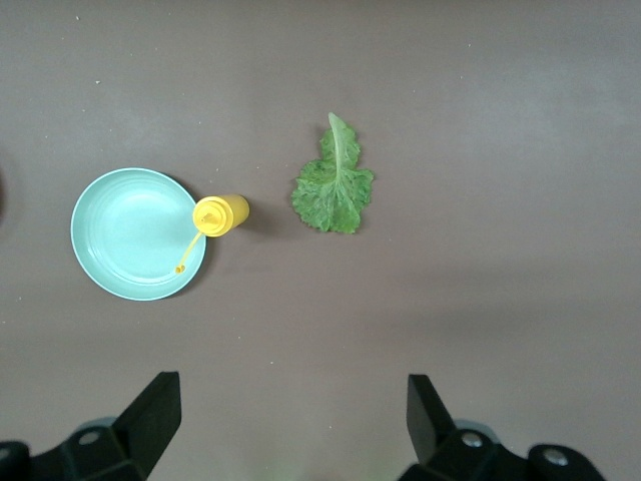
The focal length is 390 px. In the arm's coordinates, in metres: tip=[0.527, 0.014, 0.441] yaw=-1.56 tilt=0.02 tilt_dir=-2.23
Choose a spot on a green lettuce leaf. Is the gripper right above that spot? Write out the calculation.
Green lettuce leaf: pixel (331, 195)
Spot straight below the gripper: (310, 245)
Offset right in the image ~ 0.033 m
Offset up in the image ~ 0.076 m
Image right, in the arm's axes = (cos(yaw), sin(yaw)) = (cos(-1.56), sin(-1.56)) = (0.011, -1.000)
Image up, in the arm's axes = (-sin(yaw), cos(yaw)) = (1.000, 0.011)
Move = offset right * image right + offset up * image up = 0.033 * (0.011, -1.000) + 0.076 * (1.000, 0.011) = (0.076, -0.032) m
Target = tip + move = (0.527, 0.014) + (0.076, -0.032) = (0.603, -0.018) m
Length of the move = sqrt(0.076**2 + (-0.032)**2) = 0.082 m
Lined up (within 0.02 m)? 0.082 >= 0.02, so no
